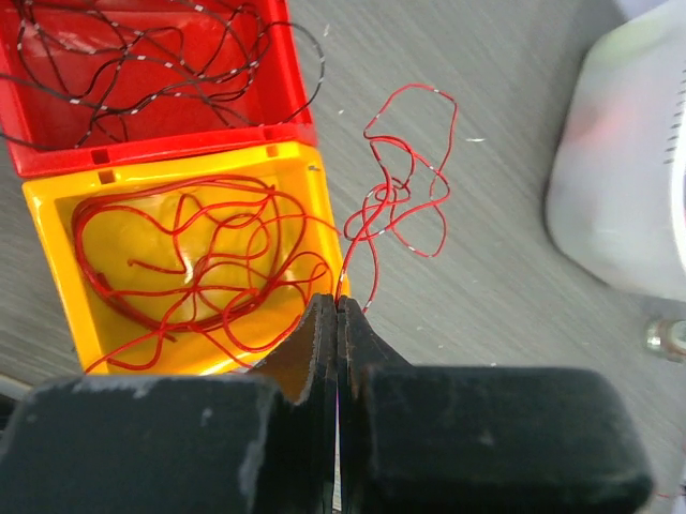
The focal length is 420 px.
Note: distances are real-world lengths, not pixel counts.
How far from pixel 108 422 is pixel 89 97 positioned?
293 mm

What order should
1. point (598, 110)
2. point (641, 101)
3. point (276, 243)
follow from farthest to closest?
point (598, 110) → point (641, 101) → point (276, 243)

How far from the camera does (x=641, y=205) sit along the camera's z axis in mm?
373

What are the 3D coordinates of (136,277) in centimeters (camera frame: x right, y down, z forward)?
(-13.7, 1.2, 27.7)

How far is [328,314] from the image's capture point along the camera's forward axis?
126mm

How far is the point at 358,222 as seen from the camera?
0.36 metres

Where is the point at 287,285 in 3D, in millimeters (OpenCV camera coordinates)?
(-42, 20, 319)

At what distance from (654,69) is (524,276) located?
23.7 cm

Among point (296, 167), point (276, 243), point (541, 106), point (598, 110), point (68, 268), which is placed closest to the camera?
point (68, 268)

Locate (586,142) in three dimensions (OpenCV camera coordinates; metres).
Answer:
(0.262, -0.126, 0.450)

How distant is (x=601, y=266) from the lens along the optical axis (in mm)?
471

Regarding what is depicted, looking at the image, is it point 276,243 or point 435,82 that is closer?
point 276,243

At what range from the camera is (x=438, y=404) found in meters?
0.03

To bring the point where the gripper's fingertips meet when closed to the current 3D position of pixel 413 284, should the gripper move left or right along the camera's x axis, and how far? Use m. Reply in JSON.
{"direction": "right", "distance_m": 0.068}

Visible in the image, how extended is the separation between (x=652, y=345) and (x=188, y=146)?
672mm

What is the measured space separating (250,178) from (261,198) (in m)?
0.05

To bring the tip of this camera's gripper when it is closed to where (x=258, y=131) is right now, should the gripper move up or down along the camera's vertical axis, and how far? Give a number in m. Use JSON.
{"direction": "up", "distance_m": 0.091}

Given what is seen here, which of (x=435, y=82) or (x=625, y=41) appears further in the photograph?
(x=625, y=41)

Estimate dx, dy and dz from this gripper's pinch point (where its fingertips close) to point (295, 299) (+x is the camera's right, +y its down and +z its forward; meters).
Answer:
(-0.032, 0.011, 0.159)

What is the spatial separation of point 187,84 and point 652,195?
0.39 m

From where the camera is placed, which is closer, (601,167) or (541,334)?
(601,167)

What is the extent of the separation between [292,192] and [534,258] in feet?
1.03

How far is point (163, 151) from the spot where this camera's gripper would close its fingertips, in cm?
13.3

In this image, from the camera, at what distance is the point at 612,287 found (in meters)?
0.56

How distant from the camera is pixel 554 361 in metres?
0.50

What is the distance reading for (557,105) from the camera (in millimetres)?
495

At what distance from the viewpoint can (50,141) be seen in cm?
25.1
